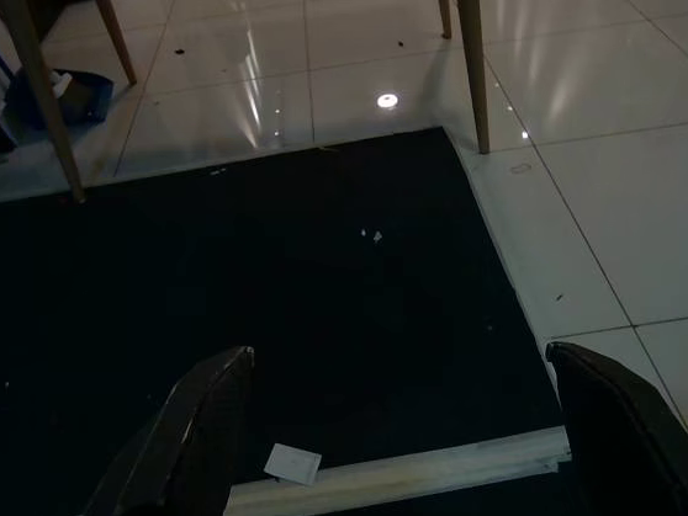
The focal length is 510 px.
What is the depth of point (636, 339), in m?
0.917
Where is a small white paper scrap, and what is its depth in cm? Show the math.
Position in the image: (292, 464)
Edge pixels: (269, 458), (317, 471)
Span in the image = sqrt((317 - 269)^2 + (471 - 458)^2) = 50 px
Real span: about 8.6 cm
Depth = focal length * real span / span in the image = 510 * 8.6 / 50 = 87.7 cm
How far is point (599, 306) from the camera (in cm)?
96.8
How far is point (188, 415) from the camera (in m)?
0.080
